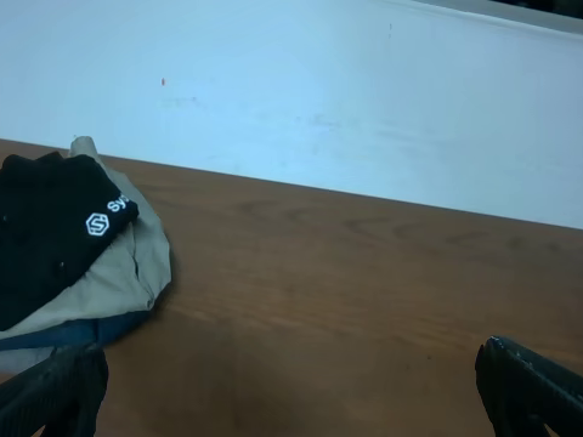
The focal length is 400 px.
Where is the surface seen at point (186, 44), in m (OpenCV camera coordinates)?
(-0.172, -0.285, 0.643)

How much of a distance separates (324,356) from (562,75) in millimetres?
596

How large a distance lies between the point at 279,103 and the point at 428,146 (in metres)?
0.284

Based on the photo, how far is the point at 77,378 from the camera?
0.081 m

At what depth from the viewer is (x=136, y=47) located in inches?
25.58

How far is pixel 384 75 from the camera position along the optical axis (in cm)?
65.6

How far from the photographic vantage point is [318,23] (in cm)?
61.4

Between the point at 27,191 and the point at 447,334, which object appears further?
the point at 447,334

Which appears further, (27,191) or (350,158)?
(350,158)

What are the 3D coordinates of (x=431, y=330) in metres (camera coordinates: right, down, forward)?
(0.202, 0.162, 0.565)

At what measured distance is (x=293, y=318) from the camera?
0.543 meters

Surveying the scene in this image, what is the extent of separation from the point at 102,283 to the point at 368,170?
51.8cm

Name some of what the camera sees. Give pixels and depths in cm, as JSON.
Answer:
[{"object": "shirt", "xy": [6, 231], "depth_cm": 40.6}, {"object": "trousers", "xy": [84, 291], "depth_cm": 41.3}, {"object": "pale wall", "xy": [326, 98], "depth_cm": 68.4}]

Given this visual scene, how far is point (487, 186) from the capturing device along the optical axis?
0.775 metres

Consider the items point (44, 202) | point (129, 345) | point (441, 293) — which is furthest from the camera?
point (441, 293)

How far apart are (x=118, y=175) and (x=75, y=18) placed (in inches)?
11.15

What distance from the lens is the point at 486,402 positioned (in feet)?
0.297

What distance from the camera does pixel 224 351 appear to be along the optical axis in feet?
1.599
